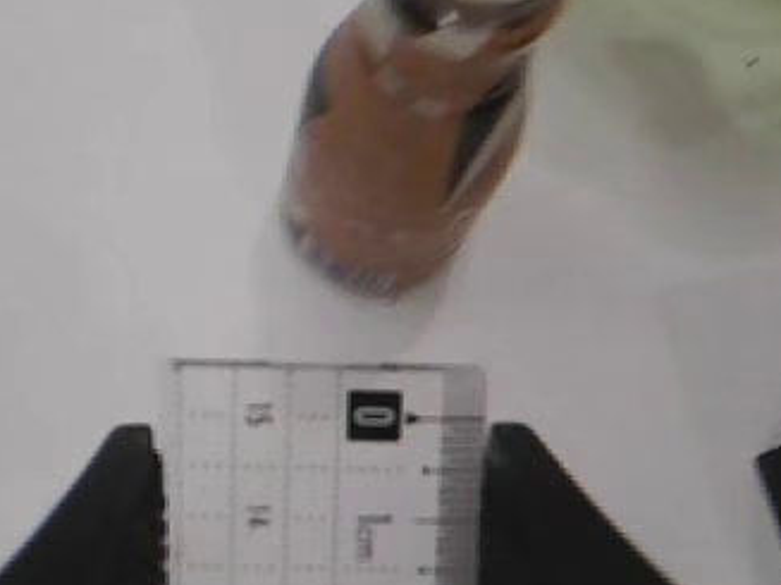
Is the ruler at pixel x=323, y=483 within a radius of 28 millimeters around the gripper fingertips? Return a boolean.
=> true
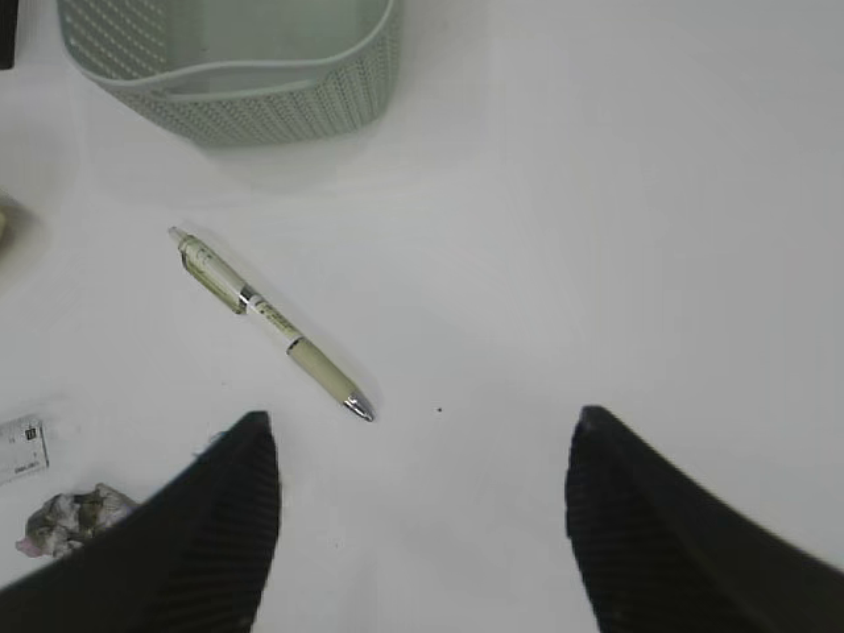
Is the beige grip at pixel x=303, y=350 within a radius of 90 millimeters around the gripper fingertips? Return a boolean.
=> false
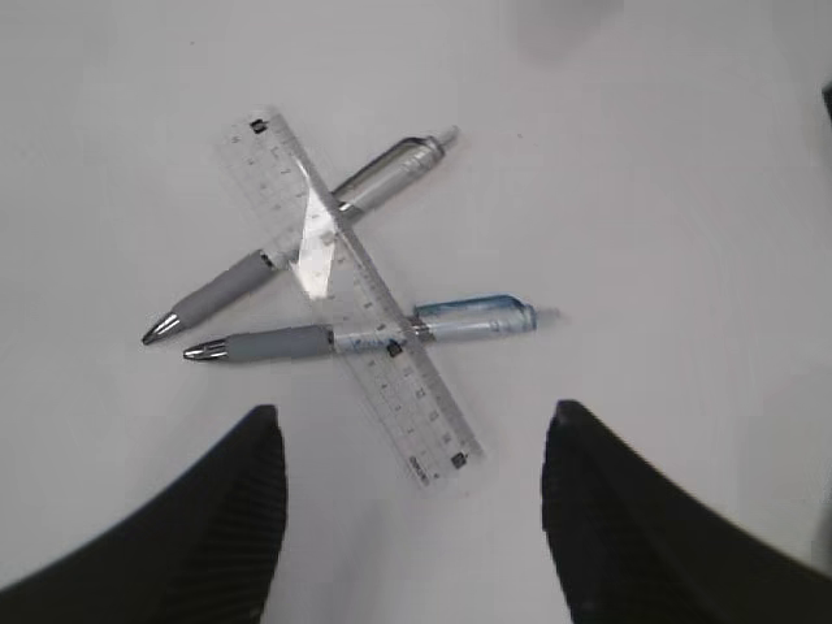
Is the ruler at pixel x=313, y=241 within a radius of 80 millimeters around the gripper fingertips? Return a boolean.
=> false
